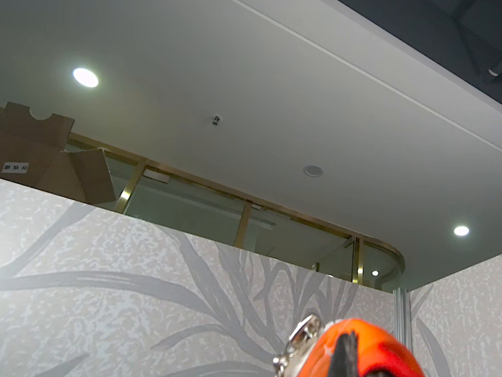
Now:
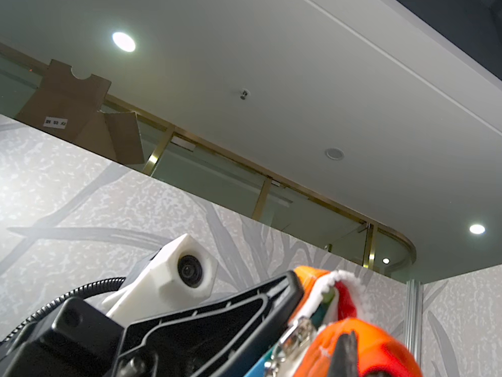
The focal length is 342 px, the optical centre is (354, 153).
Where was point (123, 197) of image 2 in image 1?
[88, 237]
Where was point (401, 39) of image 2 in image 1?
[368, 51]
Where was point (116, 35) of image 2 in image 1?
[77, 71]
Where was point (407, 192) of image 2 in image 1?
[389, 202]
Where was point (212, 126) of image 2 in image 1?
[186, 155]
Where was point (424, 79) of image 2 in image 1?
[394, 89]
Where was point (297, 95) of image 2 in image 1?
[270, 116]
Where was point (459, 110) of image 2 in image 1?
[432, 116]
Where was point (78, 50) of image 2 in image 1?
[37, 90]
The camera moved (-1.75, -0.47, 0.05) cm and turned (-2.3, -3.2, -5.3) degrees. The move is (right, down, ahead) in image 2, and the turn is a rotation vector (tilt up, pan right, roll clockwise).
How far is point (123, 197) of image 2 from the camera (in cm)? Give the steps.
In image 1: (88, 237)
Lens distortion: small, but non-square pixels can throw off triangulation
Estimated depth ≈ 65.5 cm
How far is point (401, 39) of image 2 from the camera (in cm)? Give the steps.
In image 1: (368, 51)
Lens distortion: small, but non-square pixels can throw off triangulation
Estimated depth ≈ 163.9 cm
